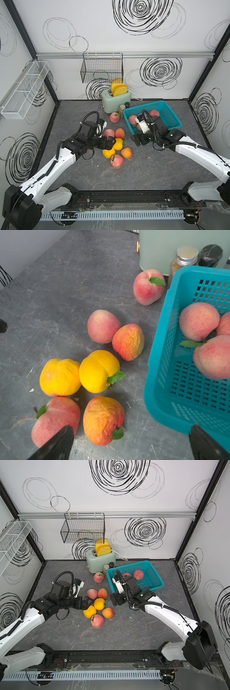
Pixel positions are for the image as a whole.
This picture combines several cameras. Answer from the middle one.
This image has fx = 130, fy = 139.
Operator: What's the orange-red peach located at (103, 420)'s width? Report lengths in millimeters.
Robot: Around 67 mm.
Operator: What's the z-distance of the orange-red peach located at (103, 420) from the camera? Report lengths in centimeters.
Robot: Around 20.4 cm.
